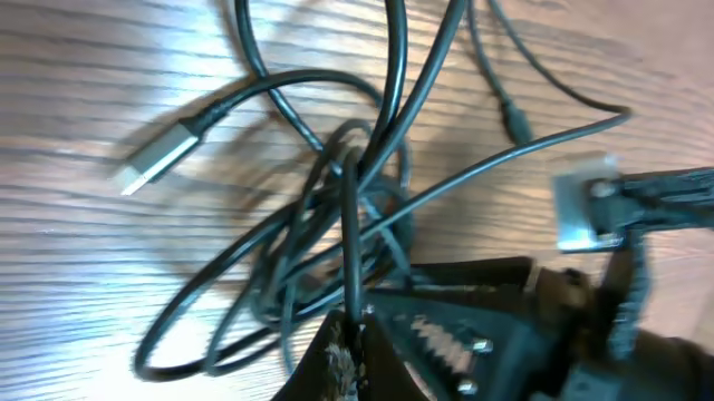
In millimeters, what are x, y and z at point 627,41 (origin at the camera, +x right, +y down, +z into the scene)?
(207, -123, 275)

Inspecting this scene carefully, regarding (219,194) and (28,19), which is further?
(219,194)

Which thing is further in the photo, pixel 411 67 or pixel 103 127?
pixel 411 67

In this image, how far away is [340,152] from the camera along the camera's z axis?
17.4 cm

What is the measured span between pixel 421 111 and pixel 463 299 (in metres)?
0.099

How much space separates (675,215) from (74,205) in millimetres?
226

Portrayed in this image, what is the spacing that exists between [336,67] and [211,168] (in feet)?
0.233

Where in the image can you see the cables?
(336, 201)

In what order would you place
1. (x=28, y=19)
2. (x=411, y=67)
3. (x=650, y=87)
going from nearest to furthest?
(x=28, y=19), (x=411, y=67), (x=650, y=87)

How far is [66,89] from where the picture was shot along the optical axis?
11.9cm

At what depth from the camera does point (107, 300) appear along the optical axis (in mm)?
146

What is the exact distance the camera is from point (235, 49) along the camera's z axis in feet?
0.463

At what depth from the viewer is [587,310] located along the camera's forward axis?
153 mm

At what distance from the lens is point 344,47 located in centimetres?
16.3

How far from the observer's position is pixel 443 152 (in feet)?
0.701

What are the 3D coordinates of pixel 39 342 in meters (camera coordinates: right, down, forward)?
(-0.123, 0.055, 0.139)

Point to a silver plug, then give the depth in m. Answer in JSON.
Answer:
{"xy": [157, 162], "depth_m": 0.139}

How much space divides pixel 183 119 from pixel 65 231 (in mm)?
59

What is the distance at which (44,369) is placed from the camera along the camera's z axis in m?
0.142
